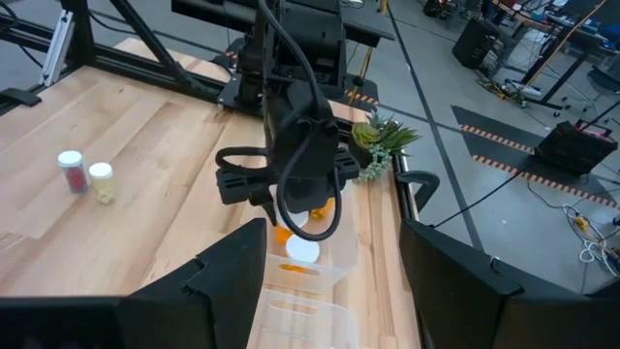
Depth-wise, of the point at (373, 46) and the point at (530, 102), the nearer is the point at (373, 46).
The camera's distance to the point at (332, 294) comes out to forty-six centimetres.
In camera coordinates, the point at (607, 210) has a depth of two hundred sixty-three centimetres.
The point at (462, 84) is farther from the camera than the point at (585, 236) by one hundred sixty centimetres.
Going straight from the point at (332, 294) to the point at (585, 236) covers two hundred sixty-nine centimetres.
